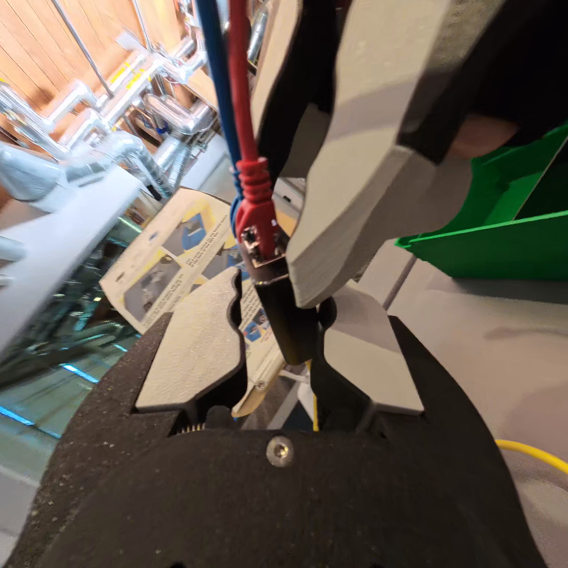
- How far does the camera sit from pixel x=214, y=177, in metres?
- 4.034 m
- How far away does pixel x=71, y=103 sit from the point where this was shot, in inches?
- 82.4 in
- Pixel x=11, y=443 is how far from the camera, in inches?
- 94.4 in
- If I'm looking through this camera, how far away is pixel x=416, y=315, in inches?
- 15.0 in
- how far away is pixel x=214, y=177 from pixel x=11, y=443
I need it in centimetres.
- 408.5 cm
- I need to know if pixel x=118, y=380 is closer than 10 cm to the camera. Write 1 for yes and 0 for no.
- 1
